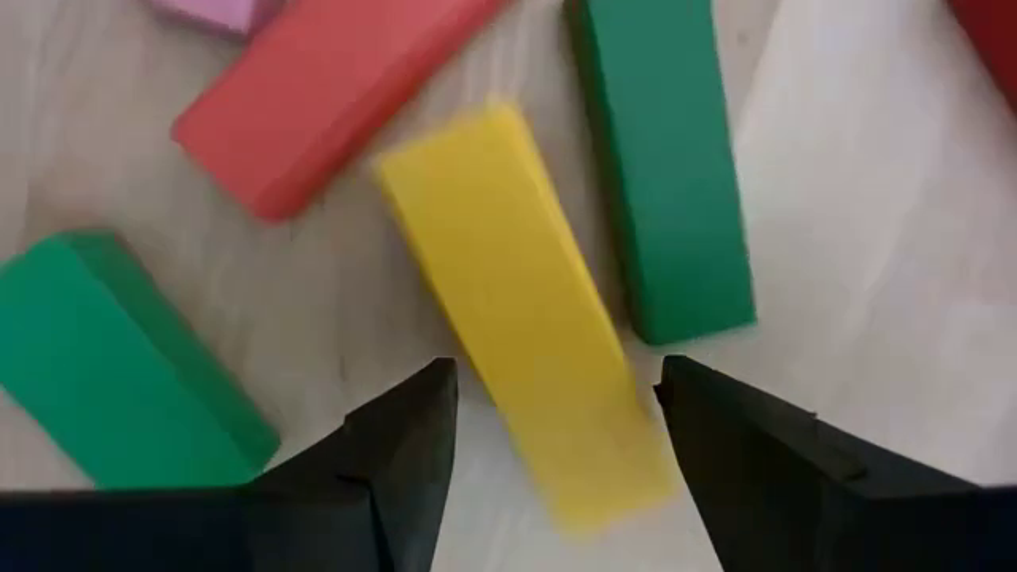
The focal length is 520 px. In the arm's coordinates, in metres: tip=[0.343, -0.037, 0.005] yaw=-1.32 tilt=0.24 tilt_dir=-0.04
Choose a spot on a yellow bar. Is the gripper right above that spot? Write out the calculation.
Yellow bar: pixel (515, 301)
Going straight down, the gripper lands at: (558, 375)
Error right in the picture ≈ -0.010 m
Error up in the picture ≈ 0.018 m
Picture right, in the arm's axes = (cos(yaw), sin(yaw)) = (cos(-1.32), sin(-1.32)) = (0.248, -0.969)
Picture up, in the arm's axes = (-sin(yaw), cos(yaw)) = (0.969, 0.248)
Move = error right × picture right + error up × picture up = -0.010 × (0.248, -0.969) + 0.018 × (0.969, 0.248) = (0.015, 0.014) m
Goal = tip + move = (0.343, -0.037) + (0.015, 0.014) = (0.358, -0.023) m
Length of the move = √(0.015² + 0.014²) = 0.021 m
Lined up (within 0.02 m)? 0.021 ≥ 0.02, so no
